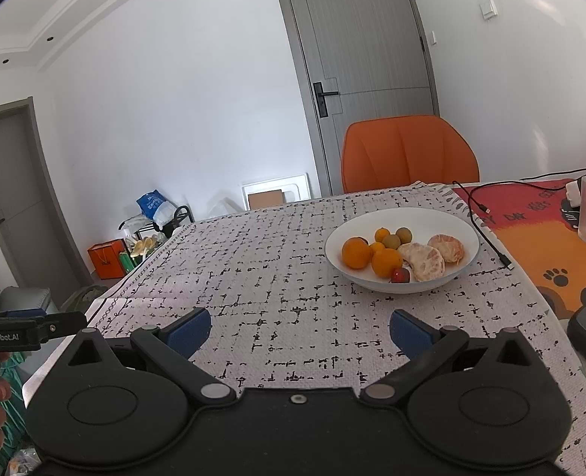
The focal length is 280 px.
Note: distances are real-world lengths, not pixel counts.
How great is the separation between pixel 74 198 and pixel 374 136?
2.773 m

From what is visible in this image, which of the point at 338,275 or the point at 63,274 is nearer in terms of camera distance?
the point at 338,275

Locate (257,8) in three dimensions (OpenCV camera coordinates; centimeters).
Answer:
(-24.3, -153.2, 139.4)

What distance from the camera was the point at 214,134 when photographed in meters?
1.825

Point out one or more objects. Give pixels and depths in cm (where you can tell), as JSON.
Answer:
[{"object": "white bowl", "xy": [428, 283], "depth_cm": 26.0}, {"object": "fruits", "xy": [400, 251]}]

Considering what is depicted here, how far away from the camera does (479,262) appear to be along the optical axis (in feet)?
1.032

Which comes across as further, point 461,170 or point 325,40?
point 325,40

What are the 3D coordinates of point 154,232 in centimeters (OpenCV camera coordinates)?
(-111.8, -4.6, 207.4)

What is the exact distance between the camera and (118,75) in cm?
164.3

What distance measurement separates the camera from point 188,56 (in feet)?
5.183

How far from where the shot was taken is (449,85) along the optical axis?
1.282 metres

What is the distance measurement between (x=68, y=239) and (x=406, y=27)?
10.940 feet

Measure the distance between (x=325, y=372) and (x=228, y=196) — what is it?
1903 mm

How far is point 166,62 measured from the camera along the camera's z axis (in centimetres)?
159.9

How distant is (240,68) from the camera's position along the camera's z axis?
160.5 centimetres

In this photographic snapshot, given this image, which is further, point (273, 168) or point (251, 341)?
point (273, 168)

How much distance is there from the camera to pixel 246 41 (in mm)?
1514

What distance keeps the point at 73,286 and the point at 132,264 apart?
87.1 cm
